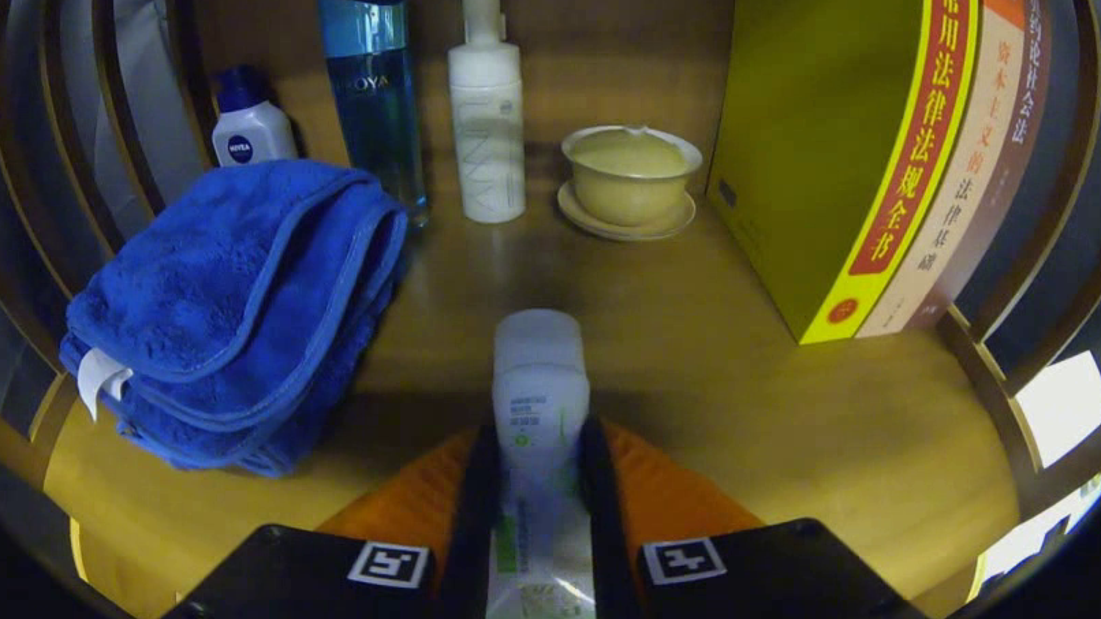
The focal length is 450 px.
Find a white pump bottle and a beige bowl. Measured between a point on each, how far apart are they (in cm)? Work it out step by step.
White pump bottle: pixel (485, 59), depth ≈ 23.2 cm
Beige bowl: pixel (637, 161), depth ≈ 25.2 cm
Difference in the image plane ≈ 11.0 cm
Depth difference = 25.2 - 23.2 = 2.0 cm
Straight-line distance = √(difference in the image plane² + depth difference²) = √(11.0² + 2.0²) = 11.2 cm
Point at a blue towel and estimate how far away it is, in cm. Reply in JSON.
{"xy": [237, 298], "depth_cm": 14.3}
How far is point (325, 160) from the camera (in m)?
0.318
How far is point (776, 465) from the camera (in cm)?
14.9
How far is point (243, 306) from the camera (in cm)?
14.2
